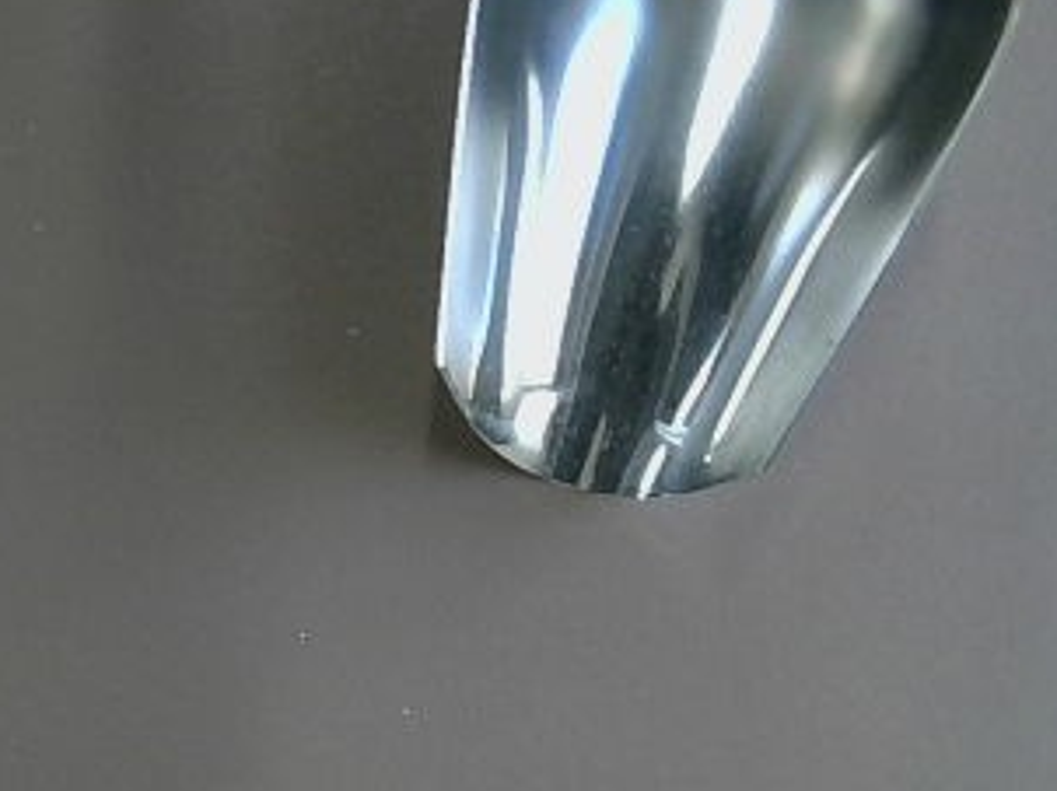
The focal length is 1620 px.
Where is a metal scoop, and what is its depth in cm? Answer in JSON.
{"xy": [736, 117], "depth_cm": 30.8}
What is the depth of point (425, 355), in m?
0.335
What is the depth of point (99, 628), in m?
0.337
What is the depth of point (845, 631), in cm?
33.2
